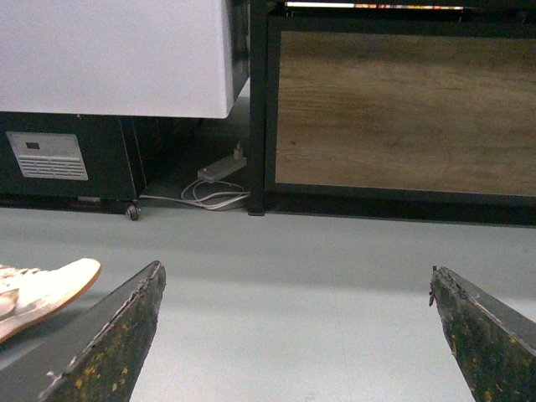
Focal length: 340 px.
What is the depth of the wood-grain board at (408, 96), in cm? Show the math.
True span ≈ 42.1 cm
Edges: (405, 188), (410, 36)
Span in pixels = √((410 − 405)² + (188 − 36)²) = 152 px
Distance from the camera = focal length × true span / span in pixels = 340 × 42.1 / 152 = 94.2 cm
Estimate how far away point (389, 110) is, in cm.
90.1
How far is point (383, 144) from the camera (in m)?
0.95
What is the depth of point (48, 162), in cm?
96.7
